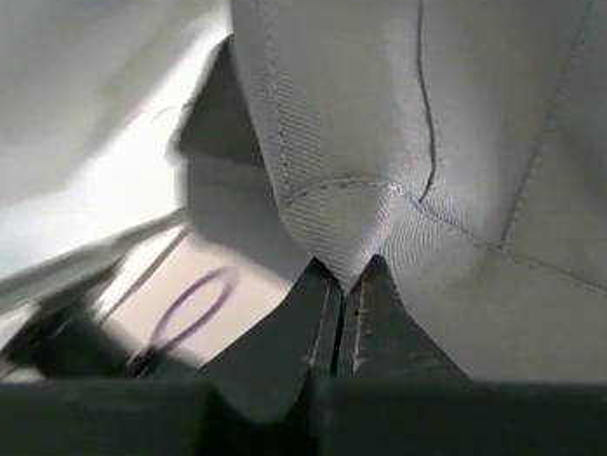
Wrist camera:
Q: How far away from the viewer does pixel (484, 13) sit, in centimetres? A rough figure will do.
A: around 17 centimetres
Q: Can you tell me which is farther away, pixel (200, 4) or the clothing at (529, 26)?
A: pixel (200, 4)
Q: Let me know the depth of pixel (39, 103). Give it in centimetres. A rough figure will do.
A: around 21 centimetres
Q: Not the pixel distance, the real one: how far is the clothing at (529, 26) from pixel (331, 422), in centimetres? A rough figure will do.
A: around 16 centimetres
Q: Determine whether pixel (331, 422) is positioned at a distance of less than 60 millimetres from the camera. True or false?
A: true
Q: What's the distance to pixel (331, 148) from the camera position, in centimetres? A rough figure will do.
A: around 14 centimetres
